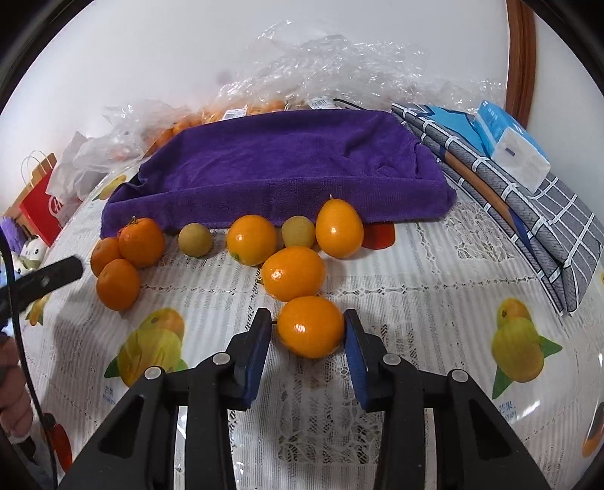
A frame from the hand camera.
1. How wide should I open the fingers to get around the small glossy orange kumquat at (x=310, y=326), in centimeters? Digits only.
3.2
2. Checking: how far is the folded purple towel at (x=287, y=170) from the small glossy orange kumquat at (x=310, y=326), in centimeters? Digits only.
18.2
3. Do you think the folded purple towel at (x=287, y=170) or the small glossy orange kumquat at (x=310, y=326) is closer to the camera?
small glossy orange kumquat
